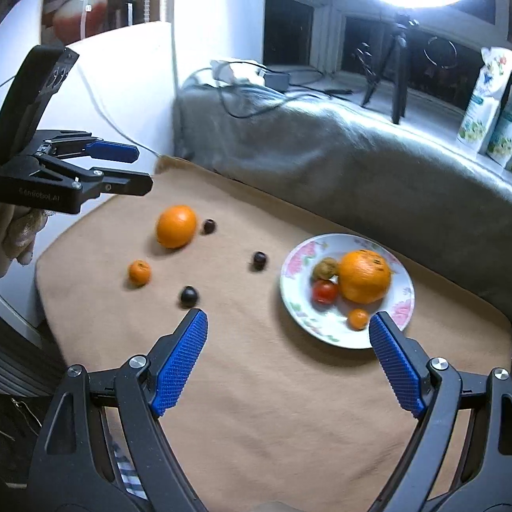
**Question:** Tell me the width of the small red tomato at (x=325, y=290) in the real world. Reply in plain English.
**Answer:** It's about 3.2 cm across.

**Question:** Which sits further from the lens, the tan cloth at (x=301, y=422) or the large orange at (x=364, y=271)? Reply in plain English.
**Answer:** Probably the large orange.

